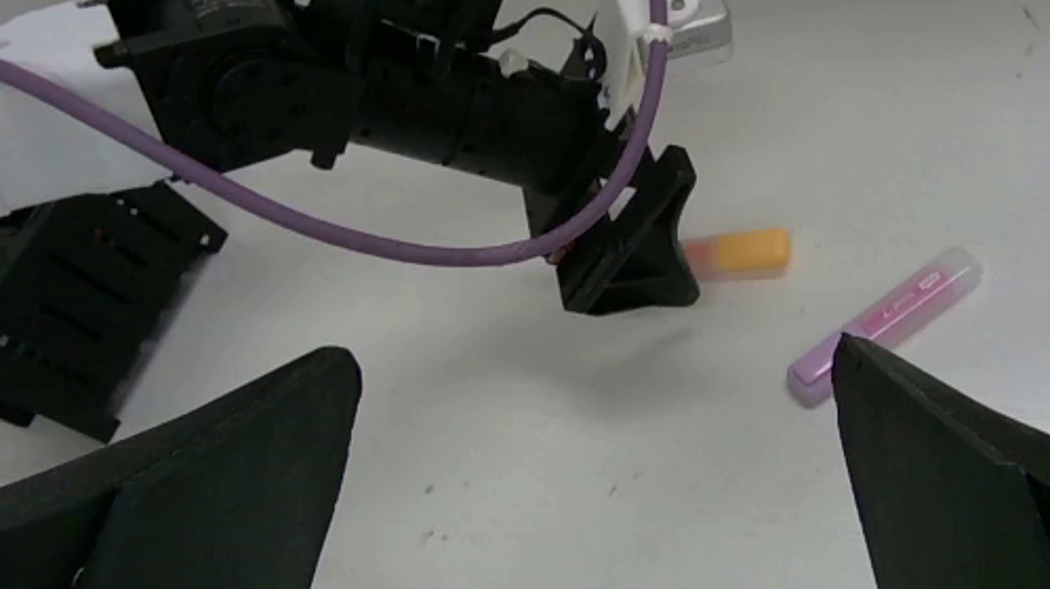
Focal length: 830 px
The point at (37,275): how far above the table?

11.3 cm.

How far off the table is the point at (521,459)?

0.0 cm.

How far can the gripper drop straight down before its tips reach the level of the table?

28.9 cm.

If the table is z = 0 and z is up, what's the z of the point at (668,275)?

6.8 cm.

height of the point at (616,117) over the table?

15.2 cm.

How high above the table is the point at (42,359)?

7.8 cm.

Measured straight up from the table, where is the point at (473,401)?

0.0 cm.

